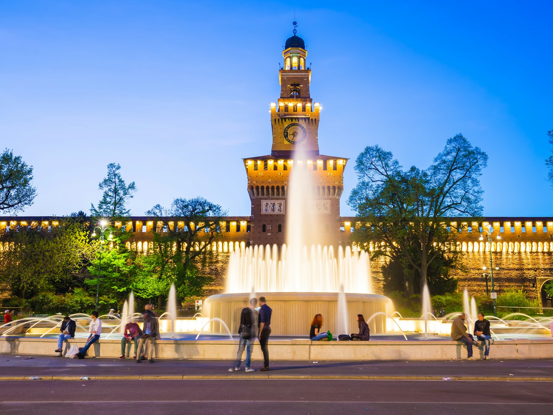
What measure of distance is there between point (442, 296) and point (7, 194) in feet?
108

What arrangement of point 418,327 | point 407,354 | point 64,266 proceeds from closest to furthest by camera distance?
point 407,354, point 418,327, point 64,266

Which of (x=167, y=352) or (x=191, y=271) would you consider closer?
(x=167, y=352)

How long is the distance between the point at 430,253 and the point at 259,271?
54.6 ft

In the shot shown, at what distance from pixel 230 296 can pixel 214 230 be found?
33.8 m

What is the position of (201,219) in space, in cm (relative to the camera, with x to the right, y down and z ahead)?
(-726, 114, 5008)

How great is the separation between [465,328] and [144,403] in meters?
8.49

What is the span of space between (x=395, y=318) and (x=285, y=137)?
132 ft

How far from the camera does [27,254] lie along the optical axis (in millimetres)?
34728

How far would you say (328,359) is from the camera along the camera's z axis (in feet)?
39.5

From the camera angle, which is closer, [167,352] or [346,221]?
[167,352]

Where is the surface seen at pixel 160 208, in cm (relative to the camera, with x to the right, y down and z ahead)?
(-1178, 8, 5289)

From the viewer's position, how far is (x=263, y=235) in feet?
180

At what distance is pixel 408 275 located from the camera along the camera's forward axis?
44.3 meters

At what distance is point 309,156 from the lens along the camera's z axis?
58.8 m

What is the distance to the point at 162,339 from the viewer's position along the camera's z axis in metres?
13.5

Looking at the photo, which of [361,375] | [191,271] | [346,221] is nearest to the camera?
[361,375]

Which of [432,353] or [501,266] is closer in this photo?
[432,353]

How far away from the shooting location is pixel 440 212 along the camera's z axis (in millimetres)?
36084

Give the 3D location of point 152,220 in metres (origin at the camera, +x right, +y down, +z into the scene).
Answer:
(-14.04, 1.45, 58.64)

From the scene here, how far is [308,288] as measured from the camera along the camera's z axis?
80.5 ft

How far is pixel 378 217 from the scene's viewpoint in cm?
3757

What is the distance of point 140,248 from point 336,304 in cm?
4529
